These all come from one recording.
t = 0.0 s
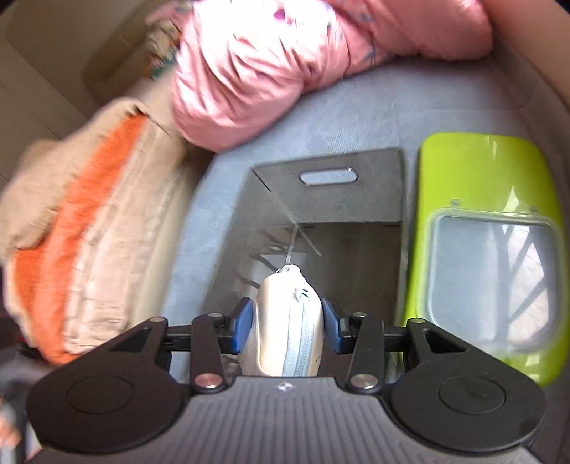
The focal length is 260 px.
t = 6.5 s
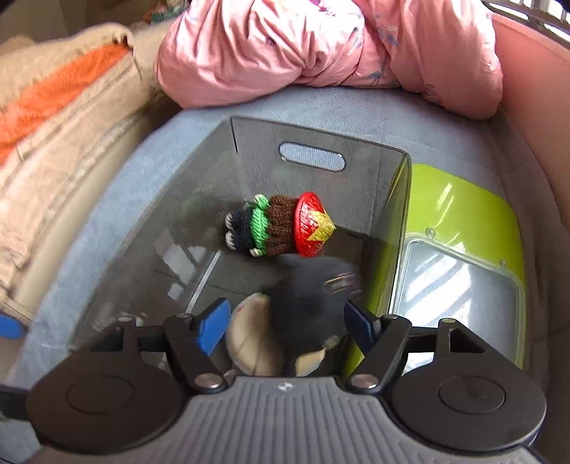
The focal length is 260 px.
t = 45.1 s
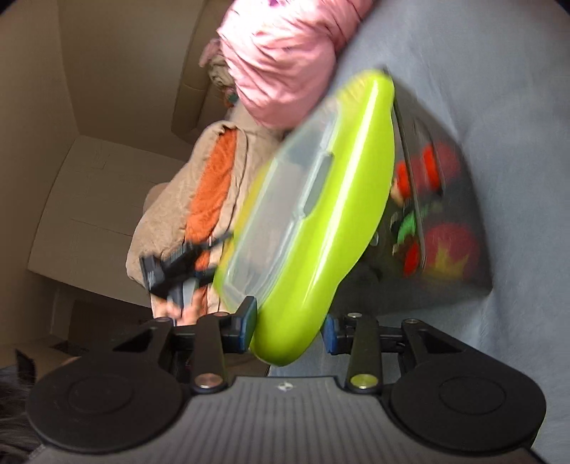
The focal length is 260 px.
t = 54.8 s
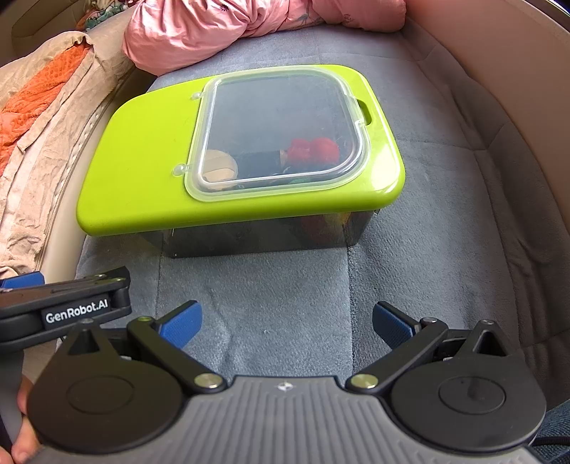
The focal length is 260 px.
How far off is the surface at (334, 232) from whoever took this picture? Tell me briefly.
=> About 33.0 cm from the camera.
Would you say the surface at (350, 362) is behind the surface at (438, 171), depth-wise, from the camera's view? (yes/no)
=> no
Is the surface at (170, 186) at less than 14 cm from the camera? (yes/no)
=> no
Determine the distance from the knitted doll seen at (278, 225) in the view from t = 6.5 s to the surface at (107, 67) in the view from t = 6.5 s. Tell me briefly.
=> Looks like 78.3 cm.
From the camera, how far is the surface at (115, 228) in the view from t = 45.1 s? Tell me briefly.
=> Looks like 289.4 cm.
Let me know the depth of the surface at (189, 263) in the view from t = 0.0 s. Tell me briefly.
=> Maybe 53.3 cm.
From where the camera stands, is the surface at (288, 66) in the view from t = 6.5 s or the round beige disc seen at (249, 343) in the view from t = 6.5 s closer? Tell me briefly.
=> It's the round beige disc seen at (249, 343) in the view from t = 6.5 s.
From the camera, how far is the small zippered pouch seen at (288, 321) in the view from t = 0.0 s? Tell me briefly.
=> Close to 11.7 cm.
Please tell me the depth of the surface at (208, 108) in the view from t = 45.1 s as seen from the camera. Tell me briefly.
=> Roughly 229.1 cm.
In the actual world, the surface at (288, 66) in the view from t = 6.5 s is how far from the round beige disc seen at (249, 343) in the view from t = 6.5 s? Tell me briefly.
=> That's roughly 50.2 cm.
